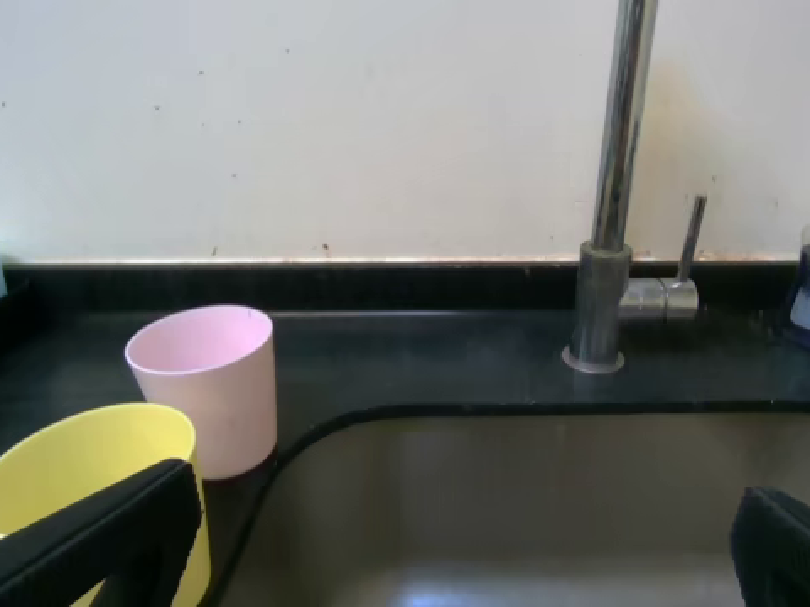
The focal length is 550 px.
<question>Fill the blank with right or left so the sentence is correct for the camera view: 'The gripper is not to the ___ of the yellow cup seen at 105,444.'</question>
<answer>left</answer>
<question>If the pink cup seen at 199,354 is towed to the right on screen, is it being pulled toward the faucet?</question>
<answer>yes</answer>
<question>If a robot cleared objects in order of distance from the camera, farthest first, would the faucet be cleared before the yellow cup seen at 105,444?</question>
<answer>yes</answer>
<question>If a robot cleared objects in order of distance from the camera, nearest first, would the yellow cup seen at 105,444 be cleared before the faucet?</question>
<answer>yes</answer>
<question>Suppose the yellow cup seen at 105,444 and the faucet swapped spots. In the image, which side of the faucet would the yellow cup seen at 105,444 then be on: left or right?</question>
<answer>right</answer>
